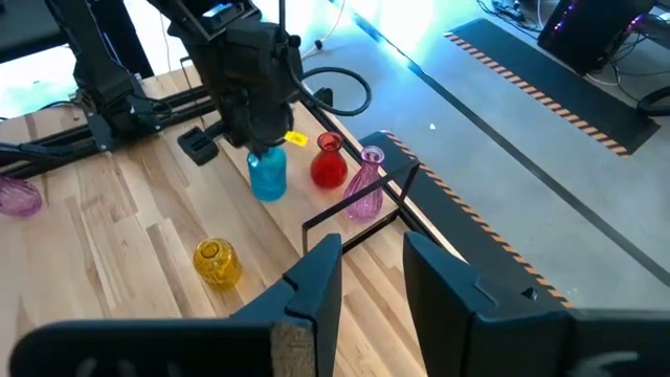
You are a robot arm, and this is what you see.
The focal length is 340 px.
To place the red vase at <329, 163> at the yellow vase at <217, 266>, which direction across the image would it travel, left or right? left
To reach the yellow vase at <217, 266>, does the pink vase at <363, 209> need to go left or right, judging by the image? left
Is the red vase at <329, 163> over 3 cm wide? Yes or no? yes
